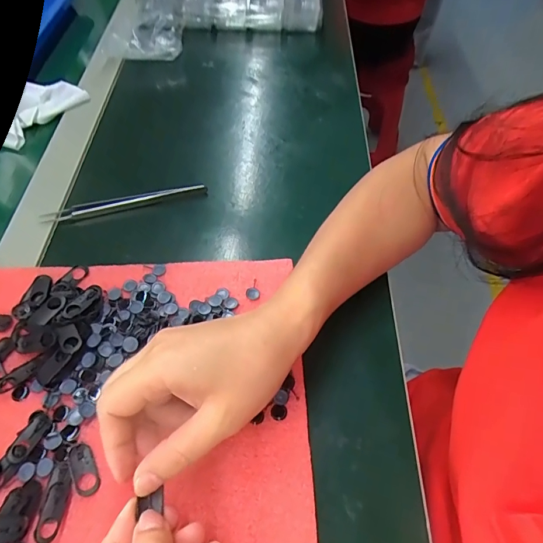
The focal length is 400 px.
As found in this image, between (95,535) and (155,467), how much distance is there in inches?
2.75

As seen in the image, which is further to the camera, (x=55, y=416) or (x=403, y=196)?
(x=403, y=196)

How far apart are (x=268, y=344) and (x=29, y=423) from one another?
174mm

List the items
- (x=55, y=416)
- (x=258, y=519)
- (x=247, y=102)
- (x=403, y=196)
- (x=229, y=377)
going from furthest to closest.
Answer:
(x=247, y=102)
(x=403, y=196)
(x=55, y=416)
(x=258, y=519)
(x=229, y=377)

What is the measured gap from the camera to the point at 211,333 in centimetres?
23.3

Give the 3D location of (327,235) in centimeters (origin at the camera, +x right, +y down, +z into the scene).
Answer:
(4.1, -2.7, 29.6)

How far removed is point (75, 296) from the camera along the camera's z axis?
1.015 ft

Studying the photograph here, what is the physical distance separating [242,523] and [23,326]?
8.19 inches

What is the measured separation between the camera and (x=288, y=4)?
601 mm

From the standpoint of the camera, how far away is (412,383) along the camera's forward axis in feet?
1.675

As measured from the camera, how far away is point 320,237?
300 millimetres

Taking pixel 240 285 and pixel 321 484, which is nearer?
pixel 321 484

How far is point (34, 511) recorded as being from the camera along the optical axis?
238mm

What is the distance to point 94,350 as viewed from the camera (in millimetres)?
288

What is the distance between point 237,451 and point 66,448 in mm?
110

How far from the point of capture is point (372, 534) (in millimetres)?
243

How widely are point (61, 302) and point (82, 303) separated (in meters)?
0.016

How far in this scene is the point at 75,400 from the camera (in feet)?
0.897

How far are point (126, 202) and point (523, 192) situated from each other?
0.321 metres

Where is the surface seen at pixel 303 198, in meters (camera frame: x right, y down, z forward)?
(0.033, -0.074, 0.406)

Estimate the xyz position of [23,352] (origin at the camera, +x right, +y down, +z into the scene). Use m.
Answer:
(-0.178, 0.059, 0.288)

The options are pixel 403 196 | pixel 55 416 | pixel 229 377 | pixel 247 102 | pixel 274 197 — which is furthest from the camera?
pixel 247 102
